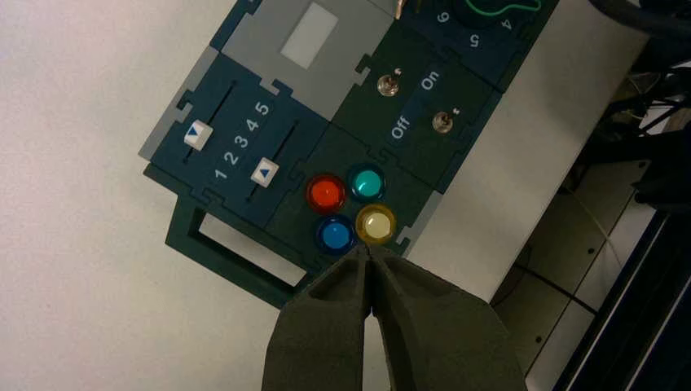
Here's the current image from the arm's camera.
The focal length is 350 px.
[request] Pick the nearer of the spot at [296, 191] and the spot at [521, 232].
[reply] the spot at [296, 191]
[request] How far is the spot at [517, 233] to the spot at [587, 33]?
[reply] 23.9 centimeters
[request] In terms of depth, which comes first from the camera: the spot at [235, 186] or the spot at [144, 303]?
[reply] the spot at [235, 186]
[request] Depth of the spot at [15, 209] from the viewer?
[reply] 33.4 centimeters
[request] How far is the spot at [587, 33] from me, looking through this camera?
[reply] 39.4 centimeters
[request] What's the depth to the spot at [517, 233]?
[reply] 39.1 centimeters
